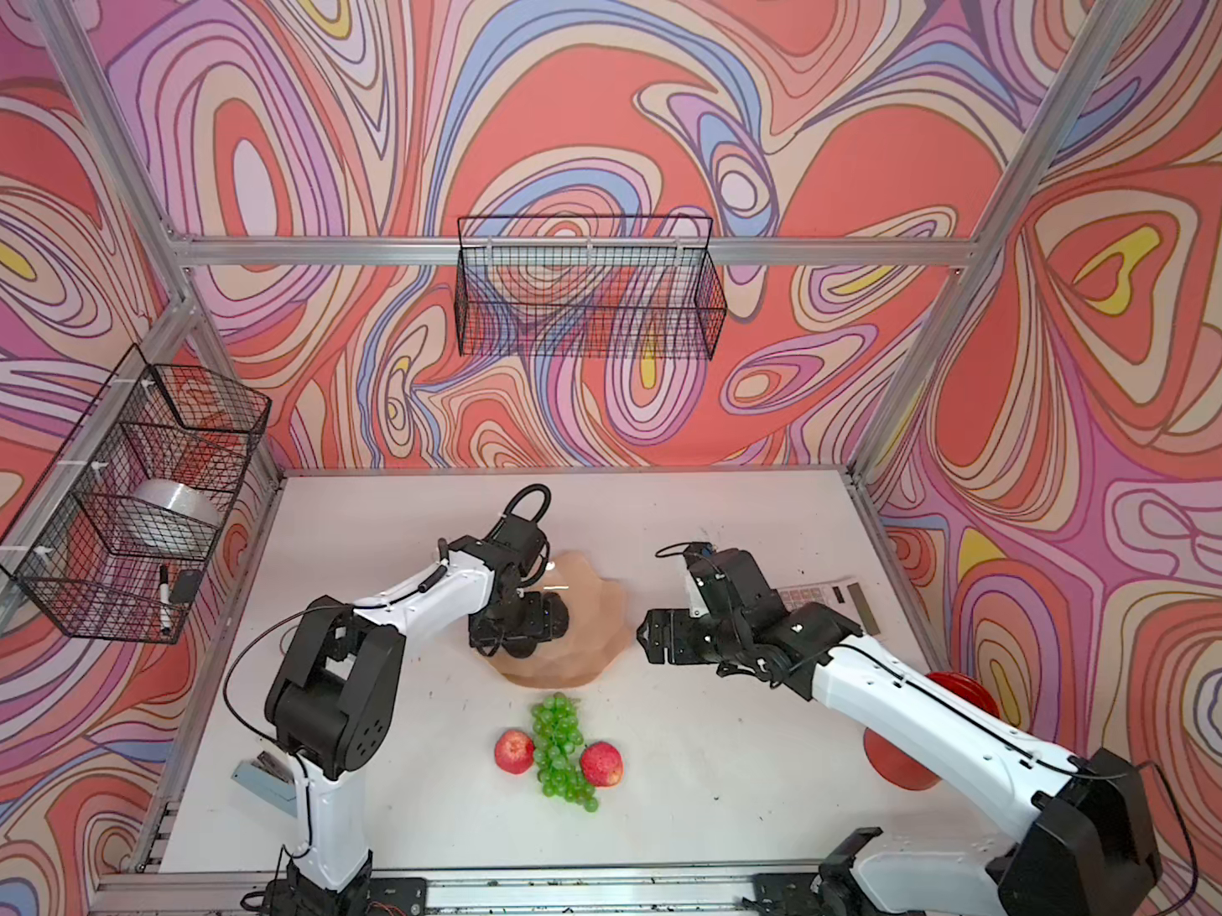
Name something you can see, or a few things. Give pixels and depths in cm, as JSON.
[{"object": "green grape bunch", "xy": [557, 731], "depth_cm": 84.5}]
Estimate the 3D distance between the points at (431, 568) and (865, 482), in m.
1.03
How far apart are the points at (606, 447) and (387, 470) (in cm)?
45.5
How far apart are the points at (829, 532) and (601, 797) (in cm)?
65.9
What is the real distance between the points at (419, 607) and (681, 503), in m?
0.74
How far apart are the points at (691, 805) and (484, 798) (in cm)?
28.3
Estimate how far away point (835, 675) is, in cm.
53.8
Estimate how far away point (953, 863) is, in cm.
52.9
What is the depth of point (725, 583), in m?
0.63
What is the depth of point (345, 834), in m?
0.61
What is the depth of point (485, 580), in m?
0.67
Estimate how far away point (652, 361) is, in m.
1.11
